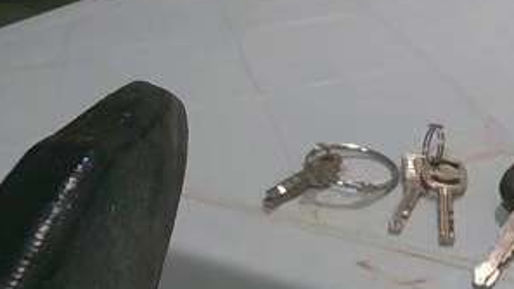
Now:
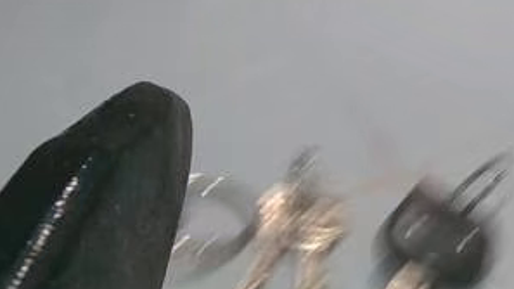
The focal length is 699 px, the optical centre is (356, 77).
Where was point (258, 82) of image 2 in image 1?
[386, 79]
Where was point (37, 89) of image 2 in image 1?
[208, 77]
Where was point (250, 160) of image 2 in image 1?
[389, 132]
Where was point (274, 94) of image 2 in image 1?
[400, 88]
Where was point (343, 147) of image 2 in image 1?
[463, 127]
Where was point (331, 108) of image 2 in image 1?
[449, 99]
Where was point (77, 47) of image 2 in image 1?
[232, 49]
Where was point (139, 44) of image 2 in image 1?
[282, 48]
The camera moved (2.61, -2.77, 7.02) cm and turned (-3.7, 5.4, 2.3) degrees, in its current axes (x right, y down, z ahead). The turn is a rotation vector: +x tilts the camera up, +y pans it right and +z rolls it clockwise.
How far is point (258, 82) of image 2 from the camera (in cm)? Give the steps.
Same point in image 1: (386, 79)
Lens distortion: small
Without the rotation = (386, 79) rotated by (3.7, -5.4, -2.3) degrees = (319, 34)
Shift in x = 319 - 258 = 61 px
Pixels from centre = 319 - 356 = -37 px
Depth = (focal length * move right - pixels from centre * move ahead) / shift = (699 * 2.61 - (-37) * 7.02) / 61 = (1824.39 - (-259.74)) / 61 = 2084.13 / 61 = 34.2 cm
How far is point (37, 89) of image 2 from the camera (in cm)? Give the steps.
Same point in image 1: (208, 77)
Lens distortion: small
Without the rotation = (208, 77) rotated by (3.7, -5.4, -2.3) degrees = (136, 39)
Shift in x = 136 - 37 = 99 px
Pixels from centre = 136 - 356 = -220 px
Depth = (focal length * move right - pixels from centre * move ahead) / shift = (699 * 2.61 - (-220) * 7.02) / 99 = (1824.39 - (-1544.4)) / 99 = 3368.79 / 99 = 34.0 cm
